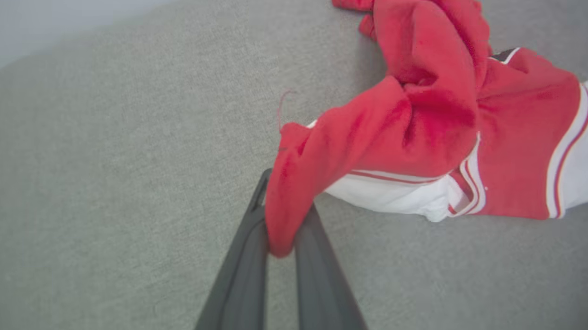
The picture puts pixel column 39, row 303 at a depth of 17 centimetres.
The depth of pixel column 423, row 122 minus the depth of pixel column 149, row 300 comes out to -7 centimetres.
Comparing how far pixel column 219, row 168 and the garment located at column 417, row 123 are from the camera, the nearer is the garment located at column 417, row 123.
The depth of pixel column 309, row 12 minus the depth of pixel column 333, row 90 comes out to 4 centimetres.
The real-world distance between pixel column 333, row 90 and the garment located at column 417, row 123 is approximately 13 centimetres.
